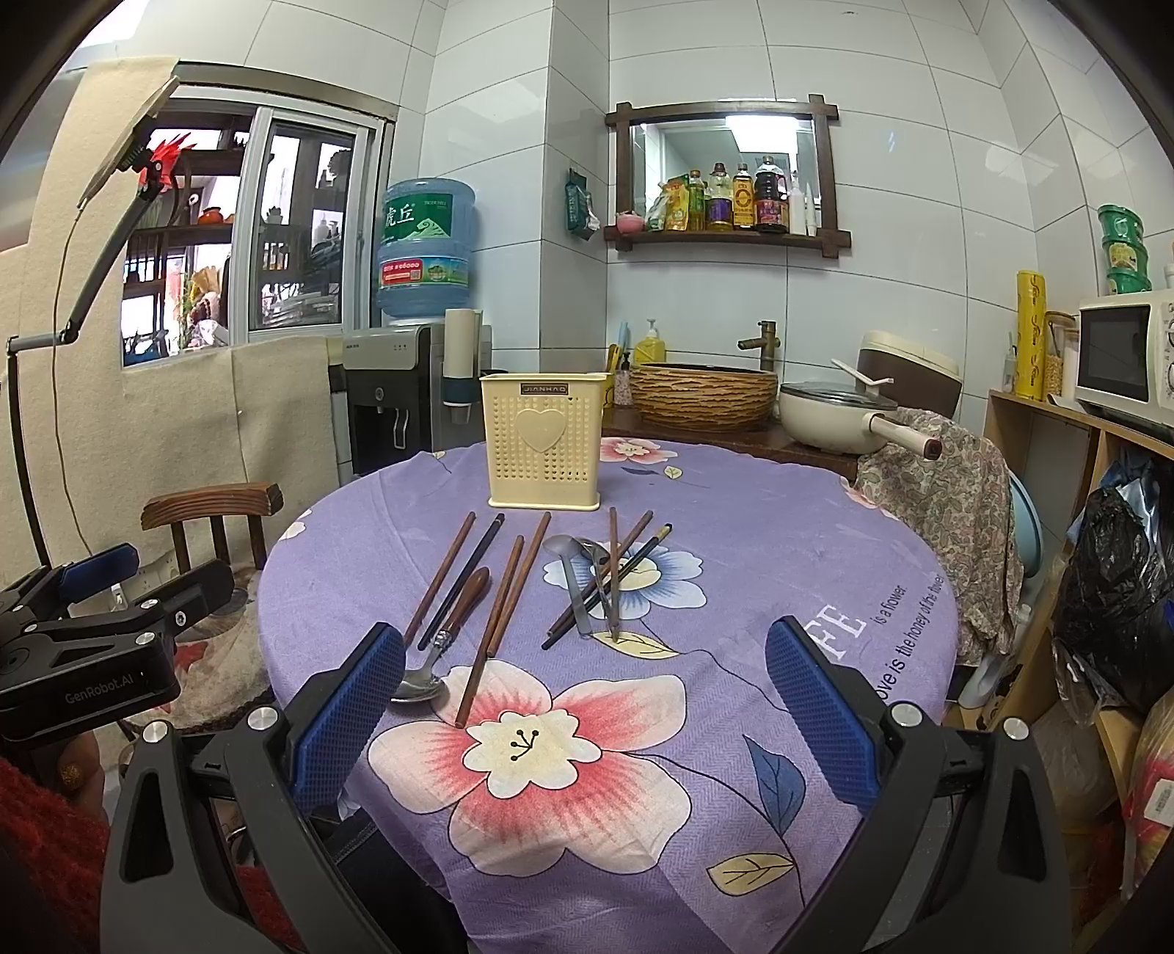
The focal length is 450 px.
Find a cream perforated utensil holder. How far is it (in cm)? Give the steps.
Pixel: (544, 422)
Edges: (486, 442), (599, 441)
Size in pixels = √((599 − 486)² + (442 − 441)²) = 113 px
Actual size ≈ 13.1 cm
Depth = focal length × actual size / size in pixels = 450 × 13.1 / 113 = 52.2 cm
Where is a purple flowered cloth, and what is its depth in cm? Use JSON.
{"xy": [633, 793], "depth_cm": 17.5}
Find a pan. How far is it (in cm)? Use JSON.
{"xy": [825, 415], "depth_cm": 80.5}
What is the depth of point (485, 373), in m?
1.091
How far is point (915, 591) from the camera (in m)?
0.328
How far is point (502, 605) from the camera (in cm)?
33.6
